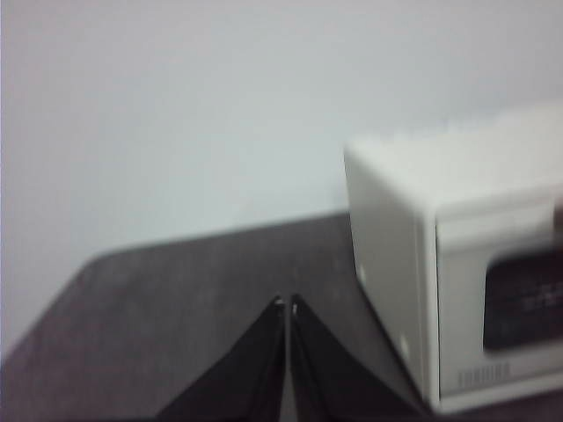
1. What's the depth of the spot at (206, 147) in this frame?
about 27.8 inches
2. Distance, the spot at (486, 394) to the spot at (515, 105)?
about 23.2 inches
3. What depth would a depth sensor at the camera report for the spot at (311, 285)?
about 21.9 inches
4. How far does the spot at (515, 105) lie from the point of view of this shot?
about 28.5 inches
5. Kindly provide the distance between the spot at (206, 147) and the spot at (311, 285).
about 12.5 inches
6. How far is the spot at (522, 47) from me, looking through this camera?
about 26.9 inches
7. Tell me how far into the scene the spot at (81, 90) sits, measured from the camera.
about 25.8 inches
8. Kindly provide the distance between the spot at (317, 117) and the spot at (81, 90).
about 15.4 inches
